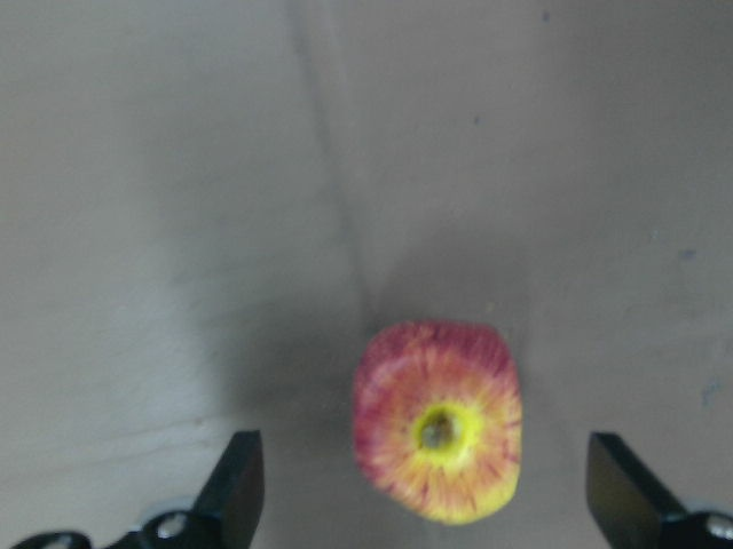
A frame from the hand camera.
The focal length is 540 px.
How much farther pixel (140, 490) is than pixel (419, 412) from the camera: 0.069 meters.
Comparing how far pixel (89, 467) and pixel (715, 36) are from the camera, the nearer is pixel (715, 36).
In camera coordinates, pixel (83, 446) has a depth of 0.227 meters.
